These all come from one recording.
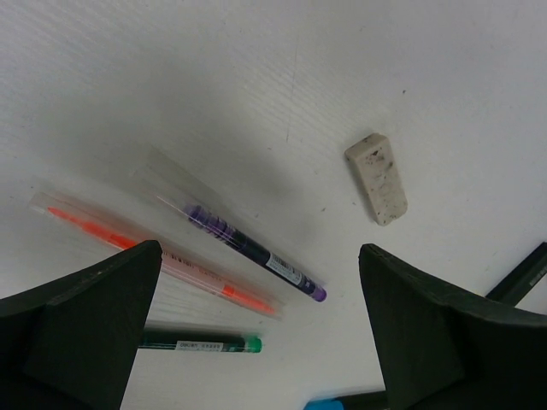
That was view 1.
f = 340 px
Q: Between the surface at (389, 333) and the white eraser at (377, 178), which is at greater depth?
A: the white eraser at (377, 178)
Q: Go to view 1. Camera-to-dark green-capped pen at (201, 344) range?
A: approximately 204 mm
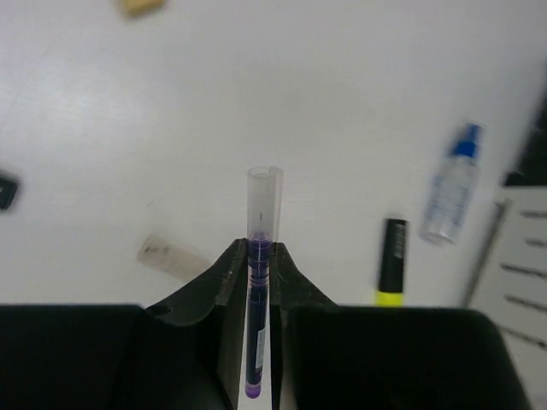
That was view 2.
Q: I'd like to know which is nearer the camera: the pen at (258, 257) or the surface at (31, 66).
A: the pen at (258, 257)
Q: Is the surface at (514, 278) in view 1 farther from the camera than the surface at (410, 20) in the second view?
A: no
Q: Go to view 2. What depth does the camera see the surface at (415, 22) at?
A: approximately 338 mm
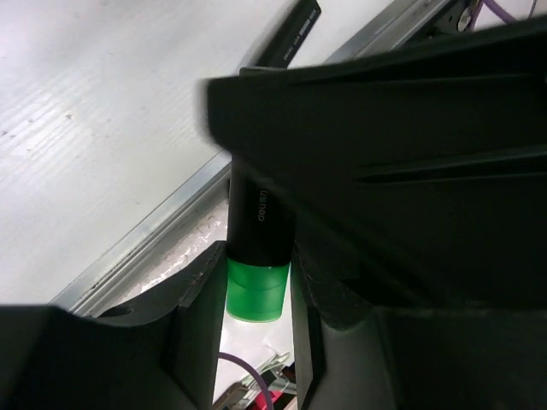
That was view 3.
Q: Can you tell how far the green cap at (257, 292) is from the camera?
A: approximately 138 mm
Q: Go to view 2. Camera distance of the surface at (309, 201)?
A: approximately 303 mm
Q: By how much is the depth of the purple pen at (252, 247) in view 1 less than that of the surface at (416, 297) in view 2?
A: 173 mm
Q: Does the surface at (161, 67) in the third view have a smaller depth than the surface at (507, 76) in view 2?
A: yes
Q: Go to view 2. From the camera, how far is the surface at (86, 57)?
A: approximately 236 mm
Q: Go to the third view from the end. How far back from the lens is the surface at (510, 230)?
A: approximately 262 mm
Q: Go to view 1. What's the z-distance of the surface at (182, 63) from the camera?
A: approximately 131 mm
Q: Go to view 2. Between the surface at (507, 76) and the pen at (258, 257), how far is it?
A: approximately 418 mm
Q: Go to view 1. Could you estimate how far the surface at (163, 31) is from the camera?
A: approximately 123 mm
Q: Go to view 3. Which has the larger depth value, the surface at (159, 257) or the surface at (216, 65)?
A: the surface at (159, 257)
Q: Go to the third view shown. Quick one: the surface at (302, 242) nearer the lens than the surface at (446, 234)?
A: no
